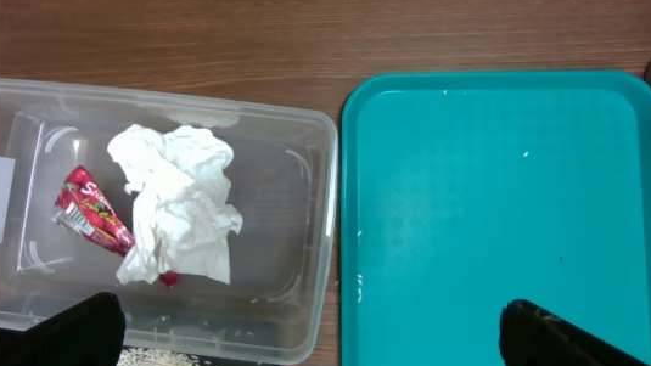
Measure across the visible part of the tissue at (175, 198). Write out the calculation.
True size: about 12.7 cm
Opposite edges: (170, 132), (181, 273)
Size in the image = sqrt((181 - 170)^2 + (273 - 132)^2) = 141 px
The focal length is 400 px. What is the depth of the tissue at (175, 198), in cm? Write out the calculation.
Distance = focal length * true size / size in the image = 400 * 12.7 / 141 = 36.0 cm
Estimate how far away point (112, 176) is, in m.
0.393
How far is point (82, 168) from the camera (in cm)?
35.4
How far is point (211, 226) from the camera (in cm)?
35.5
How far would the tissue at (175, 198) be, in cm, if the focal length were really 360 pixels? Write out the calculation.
Distance = focal length * true size / size in the image = 360 * 12.7 / 141 = 32.4 cm
